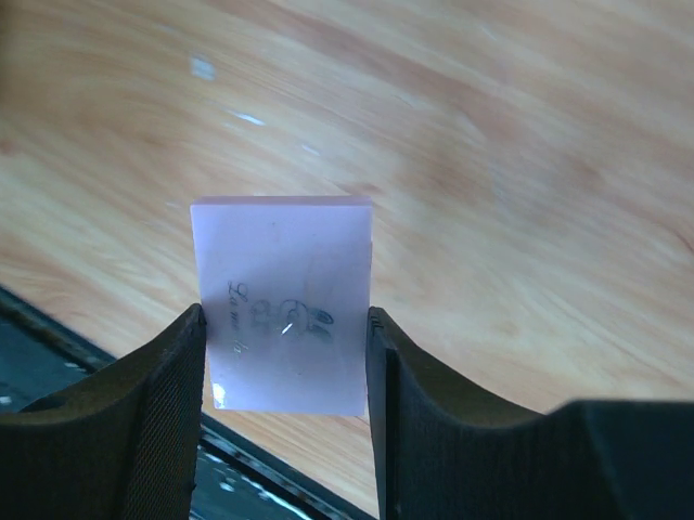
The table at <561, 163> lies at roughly 23 centimeters from the camera.
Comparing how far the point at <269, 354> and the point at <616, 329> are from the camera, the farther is the point at <616, 329>.
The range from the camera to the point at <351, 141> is 25 centimeters.
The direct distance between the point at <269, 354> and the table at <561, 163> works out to 17 centimeters.
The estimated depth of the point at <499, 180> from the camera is 24 centimeters.
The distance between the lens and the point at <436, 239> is 26 centimeters.
